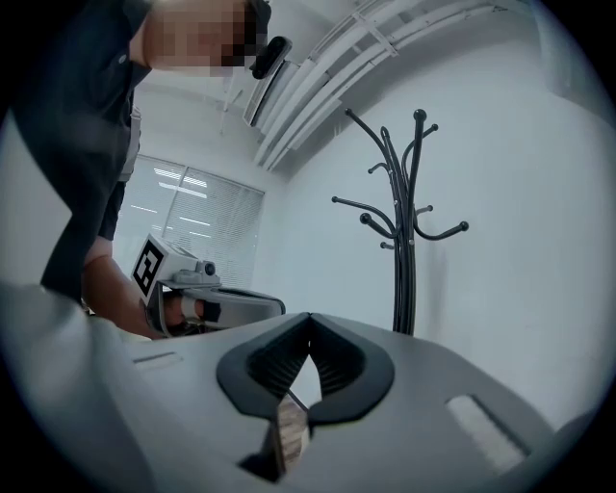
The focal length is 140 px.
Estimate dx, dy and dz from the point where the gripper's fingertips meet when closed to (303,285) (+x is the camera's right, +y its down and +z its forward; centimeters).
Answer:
(-4.7, 33.0, 114.5)

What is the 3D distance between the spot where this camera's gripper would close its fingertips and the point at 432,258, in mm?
670

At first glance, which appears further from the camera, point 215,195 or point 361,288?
point 215,195

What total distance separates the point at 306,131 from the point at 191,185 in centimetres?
147.0

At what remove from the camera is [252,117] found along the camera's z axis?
1.263 meters

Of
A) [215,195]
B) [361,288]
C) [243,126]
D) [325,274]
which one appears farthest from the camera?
[243,126]

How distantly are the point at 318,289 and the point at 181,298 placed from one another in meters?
1.038

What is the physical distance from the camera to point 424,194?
57.6 cm

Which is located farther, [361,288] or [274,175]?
[274,175]

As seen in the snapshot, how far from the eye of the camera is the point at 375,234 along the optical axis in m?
0.780

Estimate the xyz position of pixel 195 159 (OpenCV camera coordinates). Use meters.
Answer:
(-1.432, -1.042, 1.402)

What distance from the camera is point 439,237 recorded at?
0.253 metres

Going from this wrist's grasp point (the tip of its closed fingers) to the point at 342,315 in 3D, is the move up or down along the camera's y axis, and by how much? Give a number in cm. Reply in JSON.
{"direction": "down", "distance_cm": 40.8}

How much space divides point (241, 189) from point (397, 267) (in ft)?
6.387

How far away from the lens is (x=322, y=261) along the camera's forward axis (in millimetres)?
1107

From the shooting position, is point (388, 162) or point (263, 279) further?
point (263, 279)

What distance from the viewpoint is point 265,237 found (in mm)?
1820

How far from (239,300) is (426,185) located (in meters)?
0.846

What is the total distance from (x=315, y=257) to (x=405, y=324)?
966mm

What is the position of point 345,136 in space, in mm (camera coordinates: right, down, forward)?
(332, -1000, 1174)

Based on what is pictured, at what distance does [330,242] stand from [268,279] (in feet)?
3.496

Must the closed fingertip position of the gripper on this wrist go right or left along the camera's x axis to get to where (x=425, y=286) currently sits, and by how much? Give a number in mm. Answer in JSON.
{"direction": "right", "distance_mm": 505}

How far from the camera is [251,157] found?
184.0 centimetres

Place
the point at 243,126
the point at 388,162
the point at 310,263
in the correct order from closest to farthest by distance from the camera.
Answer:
the point at 388,162 → the point at 310,263 → the point at 243,126

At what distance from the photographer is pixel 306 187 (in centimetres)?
158.5

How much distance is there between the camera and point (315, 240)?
49.17 inches

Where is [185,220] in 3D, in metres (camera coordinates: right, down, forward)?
(-1.384, -0.236, 1.317)
